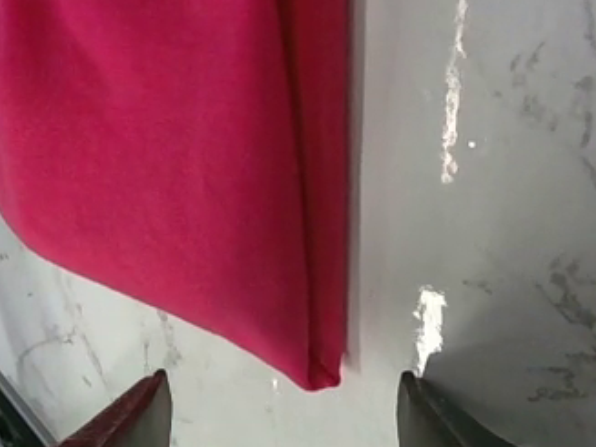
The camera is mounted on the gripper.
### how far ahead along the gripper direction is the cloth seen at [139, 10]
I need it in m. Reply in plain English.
To be level with the cloth seen at [139, 10], the gripper must still advance 0.044 m.

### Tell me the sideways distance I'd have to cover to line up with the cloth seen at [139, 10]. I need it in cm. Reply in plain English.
The left-right offset of the cloth seen at [139, 10] with respect to the end effector is 2.6 cm left.

